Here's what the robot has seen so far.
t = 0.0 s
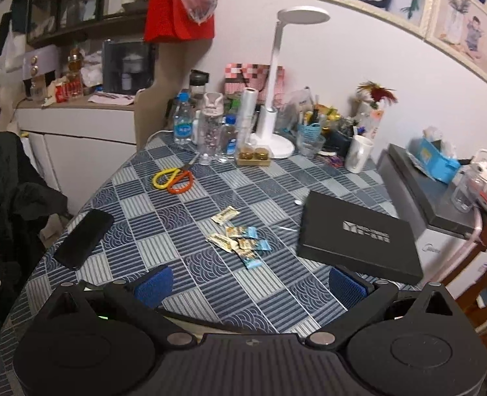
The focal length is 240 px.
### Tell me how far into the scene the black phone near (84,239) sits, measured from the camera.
about 43 cm

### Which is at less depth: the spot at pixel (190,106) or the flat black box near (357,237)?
the flat black box near (357,237)

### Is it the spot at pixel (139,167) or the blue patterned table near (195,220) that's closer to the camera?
the blue patterned table near (195,220)

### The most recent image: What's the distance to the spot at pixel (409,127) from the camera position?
about 94 cm

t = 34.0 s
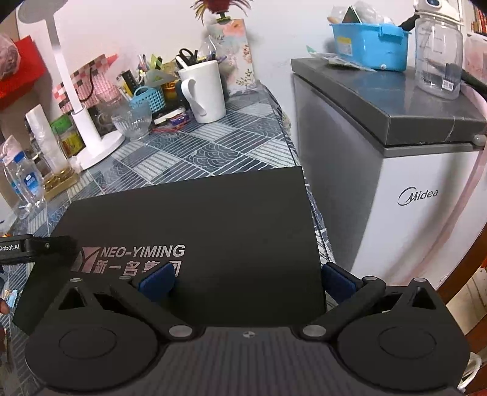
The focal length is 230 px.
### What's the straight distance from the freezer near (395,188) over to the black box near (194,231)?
about 29 cm

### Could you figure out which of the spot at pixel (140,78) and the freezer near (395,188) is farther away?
the spot at pixel (140,78)

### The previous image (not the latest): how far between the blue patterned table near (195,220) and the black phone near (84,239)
about 25 cm

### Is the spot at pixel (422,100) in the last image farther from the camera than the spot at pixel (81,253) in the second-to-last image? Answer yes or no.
no

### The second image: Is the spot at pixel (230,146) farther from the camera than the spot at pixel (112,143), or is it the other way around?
the spot at pixel (112,143)

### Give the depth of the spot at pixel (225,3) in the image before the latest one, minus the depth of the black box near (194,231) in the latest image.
63 cm

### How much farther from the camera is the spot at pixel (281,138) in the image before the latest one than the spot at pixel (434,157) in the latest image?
63 cm

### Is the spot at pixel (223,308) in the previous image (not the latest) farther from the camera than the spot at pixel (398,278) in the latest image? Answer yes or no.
no

